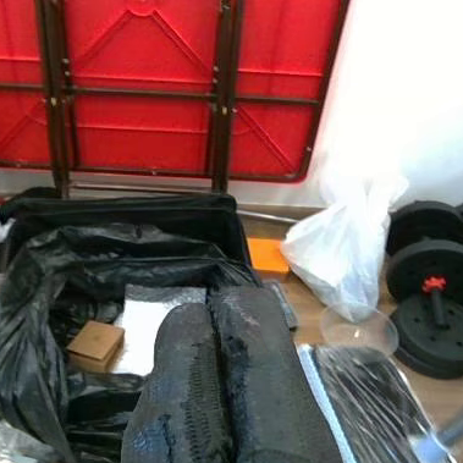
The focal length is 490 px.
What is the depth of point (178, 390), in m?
0.07
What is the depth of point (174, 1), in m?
1.03
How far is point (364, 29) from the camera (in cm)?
113.3
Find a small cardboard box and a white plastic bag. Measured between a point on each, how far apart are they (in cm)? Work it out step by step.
Small cardboard box: pixel (93, 349), depth ≈ 90.7 cm
White plastic bag: pixel (332, 249), depth ≈ 121.3 cm
Gap in the image plane ≈ 55.7 cm
Depth gap = 121.3 - 90.7 = 30.6 cm
Distance = sqrt(gap in the image plane^2 + depth gap^2) = sqrt(55.7^2 + 30.6^2) = 63.6 cm
